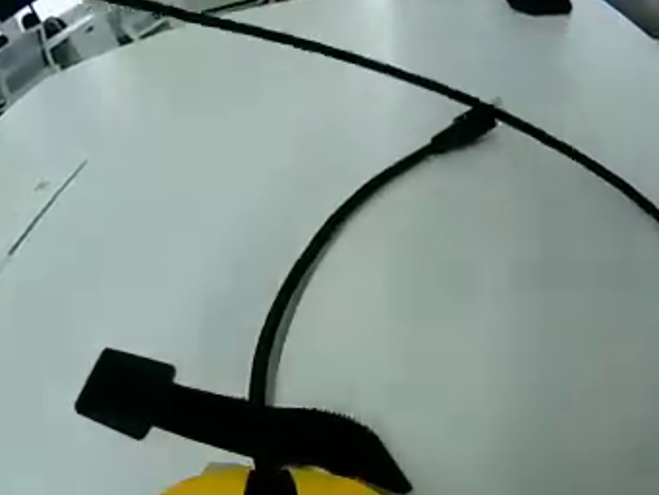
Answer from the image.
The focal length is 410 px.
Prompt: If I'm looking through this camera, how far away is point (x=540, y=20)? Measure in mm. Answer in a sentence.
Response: The depth of point (x=540, y=20) is 359mm.

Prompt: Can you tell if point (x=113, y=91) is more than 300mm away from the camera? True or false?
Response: true

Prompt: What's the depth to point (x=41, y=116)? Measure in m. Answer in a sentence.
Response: The distance between the lens and point (x=41, y=116) is 0.50m.

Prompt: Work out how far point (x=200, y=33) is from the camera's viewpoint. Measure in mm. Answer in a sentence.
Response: In camera coordinates, point (x=200, y=33) has a depth of 550mm.

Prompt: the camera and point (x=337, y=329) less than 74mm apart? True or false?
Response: false

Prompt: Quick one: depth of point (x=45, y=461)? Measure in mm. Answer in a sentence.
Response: From where the picture was taken, point (x=45, y=461) is about 128mm away.

